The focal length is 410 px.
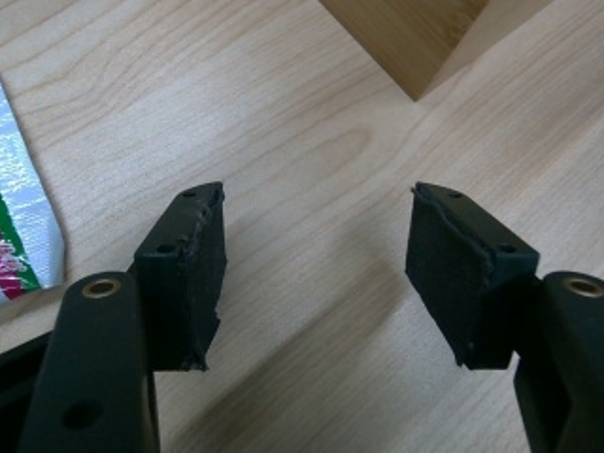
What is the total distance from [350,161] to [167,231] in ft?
0.210

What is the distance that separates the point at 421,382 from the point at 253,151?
0.254ft

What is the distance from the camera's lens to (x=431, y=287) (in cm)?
8.7

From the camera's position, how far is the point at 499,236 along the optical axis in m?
0.069

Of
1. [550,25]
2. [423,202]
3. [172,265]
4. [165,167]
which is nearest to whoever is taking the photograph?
[172,265]

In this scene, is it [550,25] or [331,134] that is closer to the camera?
[331,134]

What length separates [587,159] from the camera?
13.4cm

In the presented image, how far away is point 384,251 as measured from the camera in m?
0.116

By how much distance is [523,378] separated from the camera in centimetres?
6.7

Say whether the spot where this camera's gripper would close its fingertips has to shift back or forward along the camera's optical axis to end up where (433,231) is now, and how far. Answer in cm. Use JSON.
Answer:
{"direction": "back", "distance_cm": 2.8}

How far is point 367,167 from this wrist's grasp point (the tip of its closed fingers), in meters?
0.025

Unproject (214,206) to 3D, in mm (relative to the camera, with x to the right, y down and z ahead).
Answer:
(-19, -4, 87)

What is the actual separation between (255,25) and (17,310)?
104 millimetres

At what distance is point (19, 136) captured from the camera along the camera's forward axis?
10.4 centimetres

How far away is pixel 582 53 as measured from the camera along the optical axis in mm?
146

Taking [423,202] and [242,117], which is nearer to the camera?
[423,202]

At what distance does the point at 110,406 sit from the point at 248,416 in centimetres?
6.2

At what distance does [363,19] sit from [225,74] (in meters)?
0.045

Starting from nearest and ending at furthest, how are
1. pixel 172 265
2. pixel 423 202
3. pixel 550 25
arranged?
pixel 172 265 → pixel 423 202 → pixel 550 25

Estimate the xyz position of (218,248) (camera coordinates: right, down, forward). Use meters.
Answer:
(-0.019, 0.005, 0.090)

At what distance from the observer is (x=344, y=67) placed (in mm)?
129

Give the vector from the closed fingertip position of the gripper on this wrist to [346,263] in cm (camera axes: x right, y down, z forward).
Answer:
(0.5, 0.8, 0.1)

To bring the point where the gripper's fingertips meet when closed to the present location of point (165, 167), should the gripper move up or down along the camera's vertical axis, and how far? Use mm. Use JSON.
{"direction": "up", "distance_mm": 18}

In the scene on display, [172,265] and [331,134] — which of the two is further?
[331,134]

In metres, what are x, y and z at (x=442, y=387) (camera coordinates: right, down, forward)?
(0.037, 0.043, 0.109)

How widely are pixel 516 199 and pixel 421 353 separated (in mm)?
56

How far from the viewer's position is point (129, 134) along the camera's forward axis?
0.113 meters
